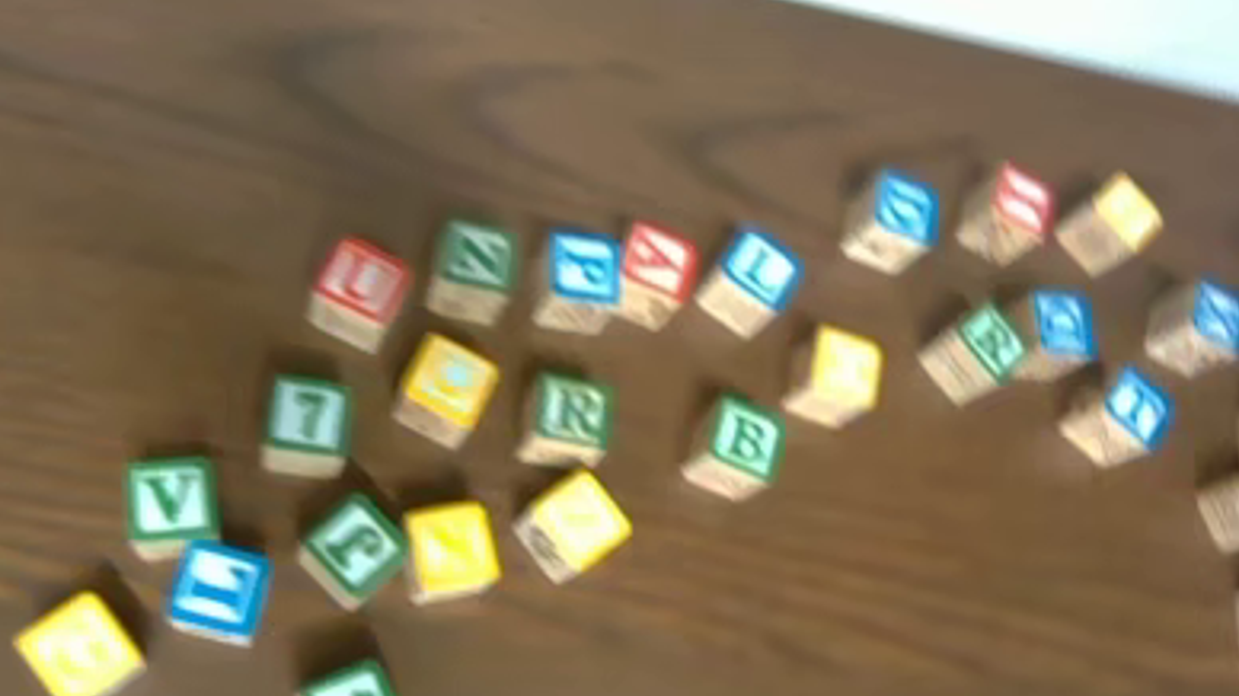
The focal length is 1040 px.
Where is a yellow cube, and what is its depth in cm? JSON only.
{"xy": [455, 563], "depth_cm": 39.5}
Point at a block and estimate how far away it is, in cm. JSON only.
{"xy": [84, 659], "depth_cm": 35.7}
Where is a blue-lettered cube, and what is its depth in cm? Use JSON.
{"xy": [218, 582], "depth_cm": 37.3}
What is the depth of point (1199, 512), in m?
0.520
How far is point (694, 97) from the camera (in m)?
0.514
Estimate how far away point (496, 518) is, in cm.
43.5
